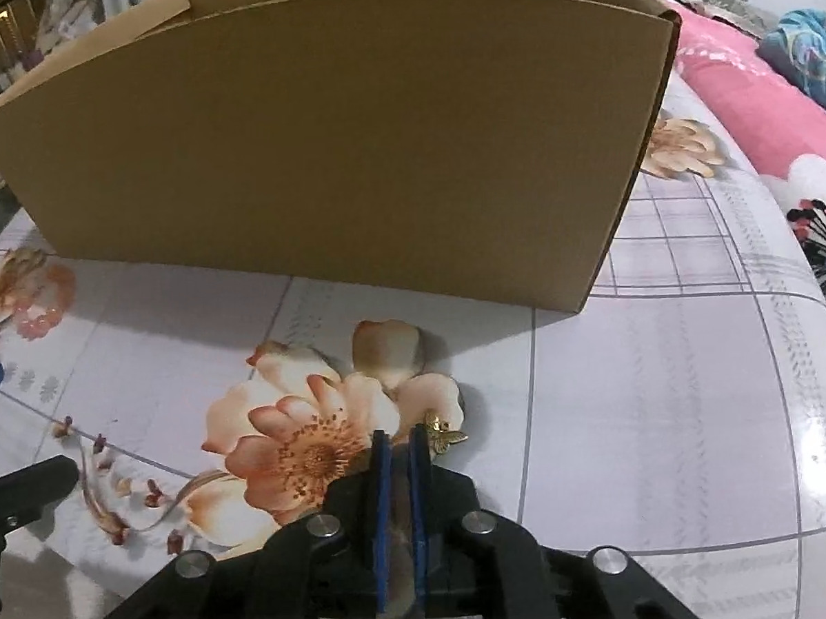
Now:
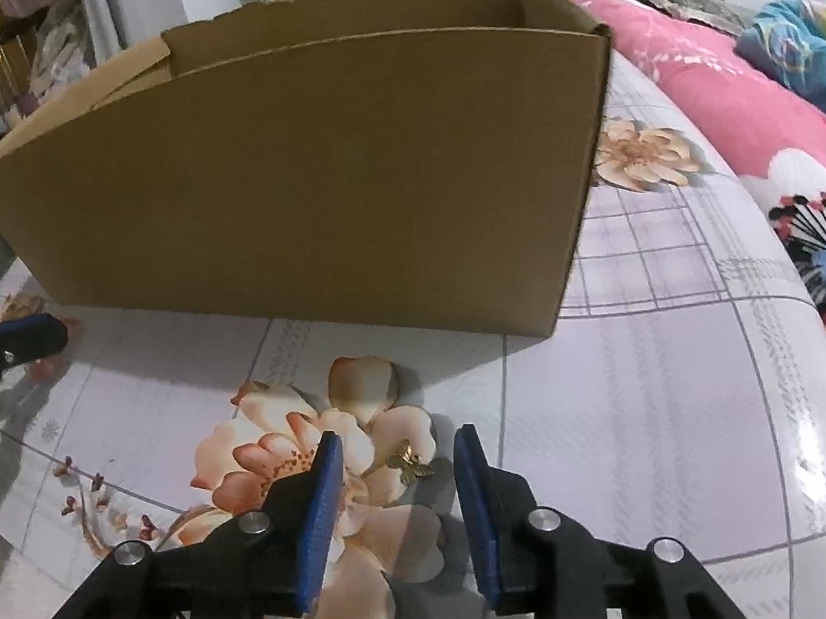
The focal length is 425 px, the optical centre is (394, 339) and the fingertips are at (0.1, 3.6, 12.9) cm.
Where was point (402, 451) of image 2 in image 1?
[429, 419]
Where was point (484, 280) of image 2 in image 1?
[521, 251]
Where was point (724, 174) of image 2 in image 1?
[747, 171]
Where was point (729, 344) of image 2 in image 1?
[748, 336]
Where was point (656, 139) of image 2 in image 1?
[681, 130]
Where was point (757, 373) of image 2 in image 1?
[775, 367]
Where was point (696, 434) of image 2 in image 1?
[716, 421]
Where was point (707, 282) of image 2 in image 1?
[730, 273]
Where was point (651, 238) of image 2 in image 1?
[677, 225]
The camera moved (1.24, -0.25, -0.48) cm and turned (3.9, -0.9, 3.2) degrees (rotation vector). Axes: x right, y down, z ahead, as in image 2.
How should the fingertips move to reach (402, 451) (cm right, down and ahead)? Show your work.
Match in image 1: (429, 419)
Lens distortion: small
Without the rotation = (429, 419) rotated by (-3.9, 0.9, -3.2) degrees = (442, 447)
Parallax in x = 442 - 402 = 40 px
Pixels from centre = 442 - 394 = 48 px
Depth = (focal length * move right - pixels from centre * move ahead) / parallax = (425 * 1.24 - 48 * (-0.48)) / 40 = (527 - (-23.04)) / 40 = 550.04 / 40 = 13.8 cm
Right of the camera = (x - centre x) * depth / focal length = (402 - 394) * 13.8 / 425 = 0.3 cm
Down from the camera = (y - centre y) * depth / focal length = (451 - 339) * 13.8 / 425 = 3.6 cm
Offset = (right, down, depth) - fingertips = (0.3, 3.6, 13.8) - (0.1, 3.6, 12.9) = (0.2, 0.0, 0.9) cm
Between the fingers? maybe
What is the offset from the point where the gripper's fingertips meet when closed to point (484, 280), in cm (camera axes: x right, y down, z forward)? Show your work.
Match in image 1: (521, 251)
Lens distortion: too large to triangulate
Depth by eye: about 13.8 cm
Right of the camera = (x - centre x) * depth / focal length = (484 - 394) * 13.8 / 425 = 2.9 cm
Down from the camera = (y - centre y) * depth / focal length = (280 - 339) * 13.8 / 425 = -1.9 cm
Offset = (right, down, depth) - fingertips = (2.9, -1.9, 13.8) - (0.1, 3.6, 12.9) = (2.8, -5.5, 0.9) cm
Between the fingers? no
